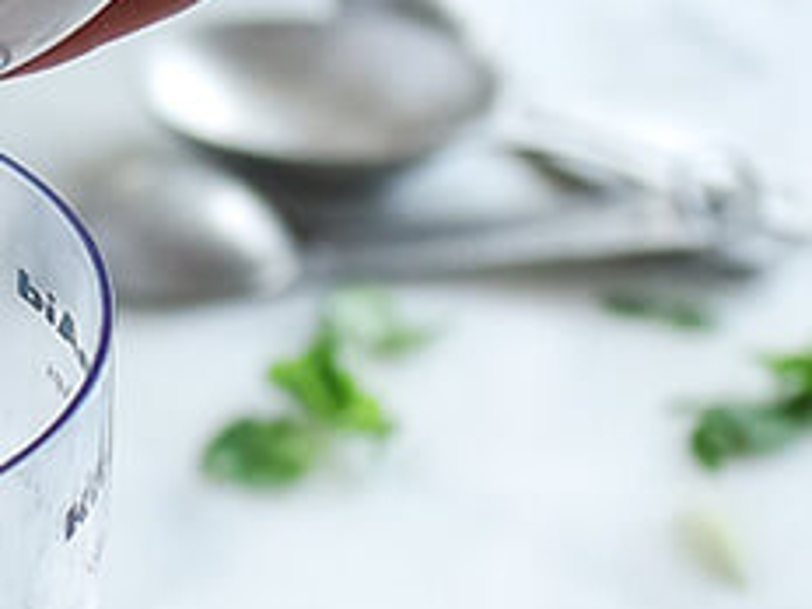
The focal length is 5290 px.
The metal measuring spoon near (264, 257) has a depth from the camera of 0.778m.
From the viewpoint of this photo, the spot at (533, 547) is 0.727m away.
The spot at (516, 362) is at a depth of 0.768m.
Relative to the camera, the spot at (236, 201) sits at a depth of 0.781m.
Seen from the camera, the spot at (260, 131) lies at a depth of 0.796m.
